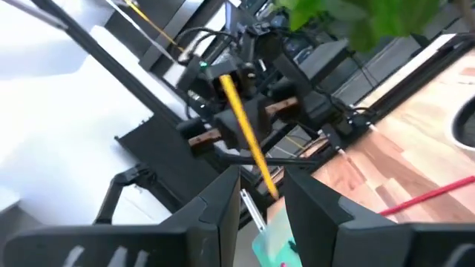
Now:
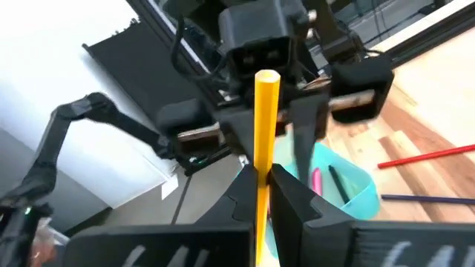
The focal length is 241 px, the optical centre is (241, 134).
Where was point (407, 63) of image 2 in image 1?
[389, 114]
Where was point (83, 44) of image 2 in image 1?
[115, 137]
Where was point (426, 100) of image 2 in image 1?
[409, 146]
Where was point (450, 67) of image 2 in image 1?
[424, 113]
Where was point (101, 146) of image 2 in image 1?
hidden
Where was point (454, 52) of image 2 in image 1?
[425, 99]
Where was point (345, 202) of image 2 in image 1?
hidden
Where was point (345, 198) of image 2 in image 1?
hidden
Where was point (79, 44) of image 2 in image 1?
[112, 137]
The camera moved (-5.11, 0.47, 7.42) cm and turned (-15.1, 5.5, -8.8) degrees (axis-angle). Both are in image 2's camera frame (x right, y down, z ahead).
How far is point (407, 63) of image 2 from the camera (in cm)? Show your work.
Same point in image 1: (389, 114)
Lens distortion: small
With the camera's turn undone = (389, 114) rotated by (15.1, -5.5, 8.8) degrees = (371, 72)
Shift in x = 371 − 407 = -36 px
Pixels from centre = 371 − 241 = 130 px
Depth = (focal length × move right − pixels from centre × move ahead) ÷ shift = (241 × (-5.11) − 130 × 7.42) ÷ (-36) = (-1231.51 − 964.6) ÷ (-36) = -2196.11 ÷ (-36) = 61.0 cm
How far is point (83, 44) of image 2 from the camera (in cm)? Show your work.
Same point in image 1: (115, 137)
Lens distortion: small
With the camera's turn undone = (115, 137) rotated by (15.1, -5.5, 8.8) degrees = (84, 47)
Shift in y = 47 − 44 = 3 px, too small to triangulate
Depth ≈ 292.6 cm
